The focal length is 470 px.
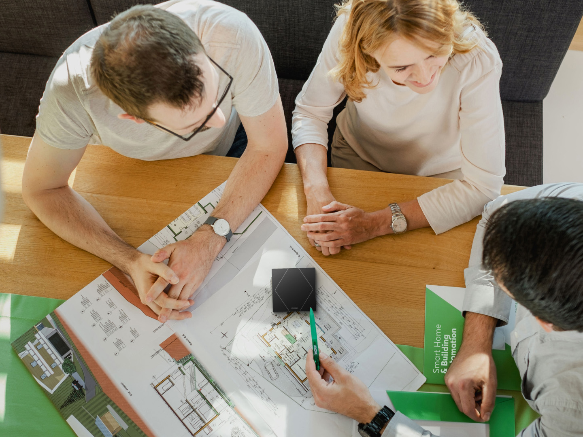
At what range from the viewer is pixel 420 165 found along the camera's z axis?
4.91 feet

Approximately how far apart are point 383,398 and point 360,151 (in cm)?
86

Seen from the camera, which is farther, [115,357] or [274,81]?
[274,81]

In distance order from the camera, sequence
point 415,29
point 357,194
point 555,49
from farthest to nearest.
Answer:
point 555,49
point 357,194
point 415,29

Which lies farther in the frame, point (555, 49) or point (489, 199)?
point (555, 49)

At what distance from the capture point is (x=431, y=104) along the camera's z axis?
1.26 metres

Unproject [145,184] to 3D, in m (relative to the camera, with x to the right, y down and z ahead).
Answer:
(-0.39, -0.09, 1.27)

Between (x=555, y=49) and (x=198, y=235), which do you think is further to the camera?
(x=555, y=49)

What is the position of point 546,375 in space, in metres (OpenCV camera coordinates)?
(0.51, 0.31, 0.92)

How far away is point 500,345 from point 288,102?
3.95 ft

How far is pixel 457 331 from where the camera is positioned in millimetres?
1092

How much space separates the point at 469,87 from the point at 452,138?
0.71 feet

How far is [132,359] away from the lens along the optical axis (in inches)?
42.4

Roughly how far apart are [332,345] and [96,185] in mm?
749

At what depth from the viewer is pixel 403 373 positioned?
105 cm

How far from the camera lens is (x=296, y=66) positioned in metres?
1.89

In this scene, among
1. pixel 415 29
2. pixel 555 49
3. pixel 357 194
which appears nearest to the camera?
pixel 415 29

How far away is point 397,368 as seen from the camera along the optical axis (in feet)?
3.44

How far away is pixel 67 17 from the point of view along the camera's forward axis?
1879 millimetres

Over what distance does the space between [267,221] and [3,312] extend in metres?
0.66

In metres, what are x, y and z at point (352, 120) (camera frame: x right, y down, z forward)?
(0.21, -0.33, 1.58)

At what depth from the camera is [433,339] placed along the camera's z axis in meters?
1.08

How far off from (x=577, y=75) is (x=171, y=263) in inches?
89.7
